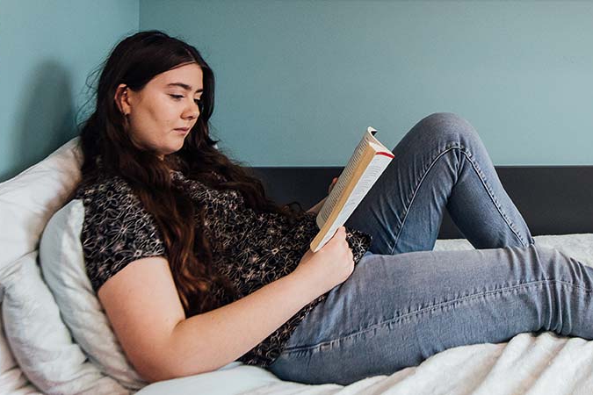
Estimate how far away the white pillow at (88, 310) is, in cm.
96.9
